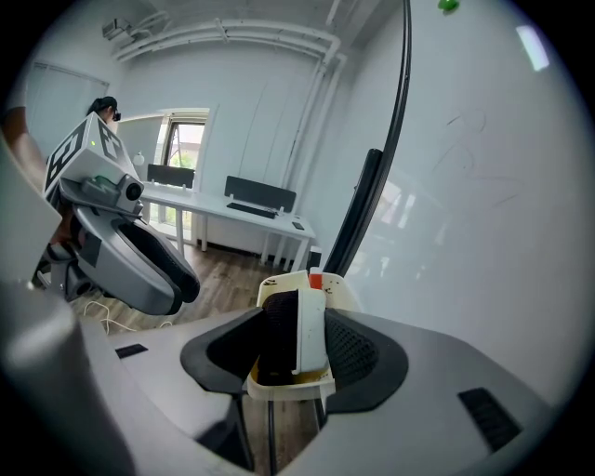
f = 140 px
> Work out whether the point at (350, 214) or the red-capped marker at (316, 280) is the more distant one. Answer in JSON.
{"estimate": "point at (350, 214)"}
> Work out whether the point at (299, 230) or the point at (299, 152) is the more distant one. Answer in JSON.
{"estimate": "point at (299, 152)"}
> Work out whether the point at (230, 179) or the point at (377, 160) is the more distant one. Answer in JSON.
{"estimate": "point at (230, 179)"}
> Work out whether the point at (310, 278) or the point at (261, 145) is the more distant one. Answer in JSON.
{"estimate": "point at (261, 145)"}
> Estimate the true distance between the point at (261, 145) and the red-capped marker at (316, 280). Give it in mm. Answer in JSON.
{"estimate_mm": 1745}
